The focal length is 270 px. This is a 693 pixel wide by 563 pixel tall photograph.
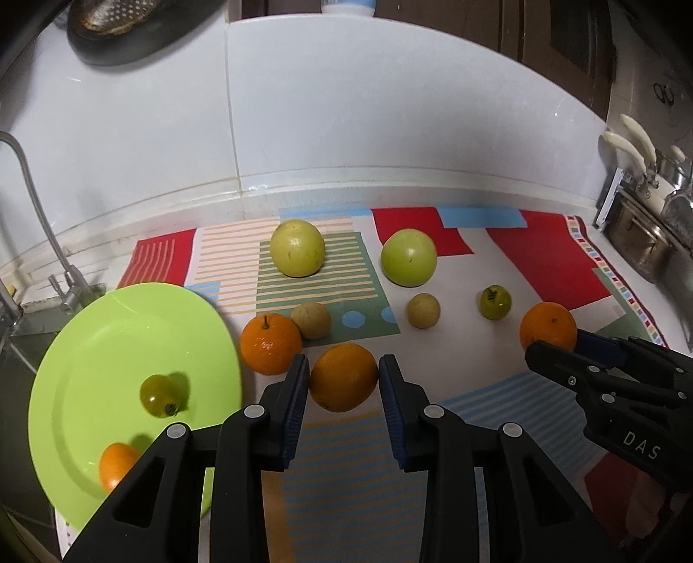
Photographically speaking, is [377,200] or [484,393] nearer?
[484,393]

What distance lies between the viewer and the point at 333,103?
0.738 feet

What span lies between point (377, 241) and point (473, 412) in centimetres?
19.1

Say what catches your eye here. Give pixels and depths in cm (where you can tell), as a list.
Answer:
- small orange fruit (116, 465)
- patterned mat (541, 255): 27.5 cm
- tan round fruit (311, 320): 17.6 cm
- small green tomato (160, 396): 12.2 cm
- stemmed orange (270, 344): 14.9 cm

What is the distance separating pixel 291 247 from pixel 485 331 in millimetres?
173

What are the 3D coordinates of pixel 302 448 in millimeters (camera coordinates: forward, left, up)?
(133, 23, -88)

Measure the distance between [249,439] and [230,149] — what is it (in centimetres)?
27.9

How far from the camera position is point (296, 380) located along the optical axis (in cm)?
9.5

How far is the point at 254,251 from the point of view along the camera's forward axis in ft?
0.839

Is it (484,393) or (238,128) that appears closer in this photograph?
(484,393)

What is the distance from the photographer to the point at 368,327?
197 millimetres

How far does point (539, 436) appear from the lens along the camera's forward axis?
0.128 m

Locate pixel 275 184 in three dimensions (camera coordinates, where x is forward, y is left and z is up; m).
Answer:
(0.277, 0.077, 0.124)

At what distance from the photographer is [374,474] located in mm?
123

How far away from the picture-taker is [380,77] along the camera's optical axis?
209 mm

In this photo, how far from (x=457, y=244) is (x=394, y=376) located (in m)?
0.231

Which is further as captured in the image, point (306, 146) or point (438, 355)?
point (306, 146)

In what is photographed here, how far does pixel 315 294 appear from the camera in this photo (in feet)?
0.723
